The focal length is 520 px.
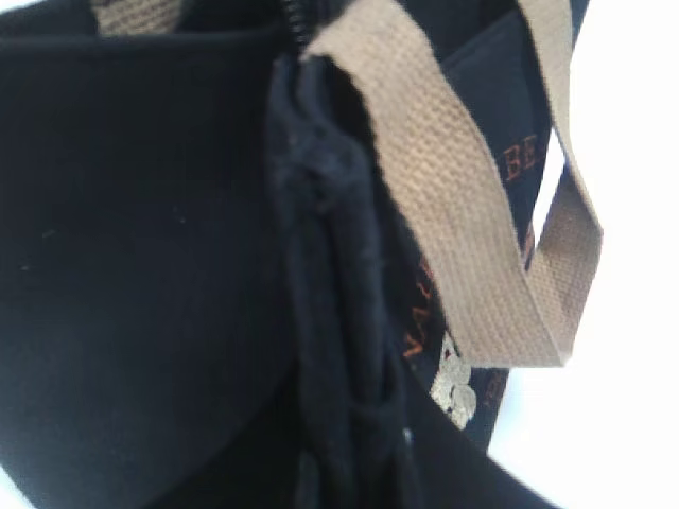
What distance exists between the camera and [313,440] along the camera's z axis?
0.077 meters

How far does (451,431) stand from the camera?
8.2 centimetres

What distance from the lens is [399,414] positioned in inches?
3.35

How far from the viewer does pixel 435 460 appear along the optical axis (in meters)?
0.072

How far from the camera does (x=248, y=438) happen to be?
0.077 metres

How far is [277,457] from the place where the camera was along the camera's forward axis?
2.85 inches

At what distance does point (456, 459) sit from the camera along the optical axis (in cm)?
7.3

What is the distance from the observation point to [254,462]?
0.233ft
